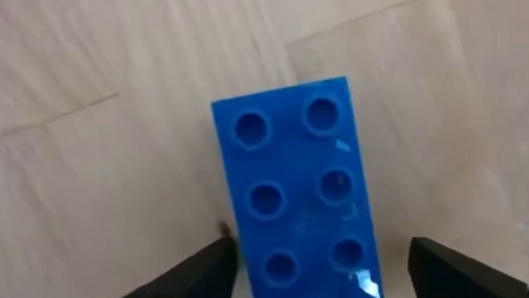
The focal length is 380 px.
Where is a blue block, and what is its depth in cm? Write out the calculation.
Location: (286, 127)
Edges: (240, 229), (367, 204)
Size in the image = √((367 - 240)² + (229 - 204)²) = 129 px
True size ≈ 2.9 cm
Distance from the camera = focal length × true size / size in the image = 380 × 2.9 / 129 = 8.5 cm
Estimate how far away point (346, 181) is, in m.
0.08
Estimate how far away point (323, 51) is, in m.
0.10
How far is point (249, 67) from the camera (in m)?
0.10
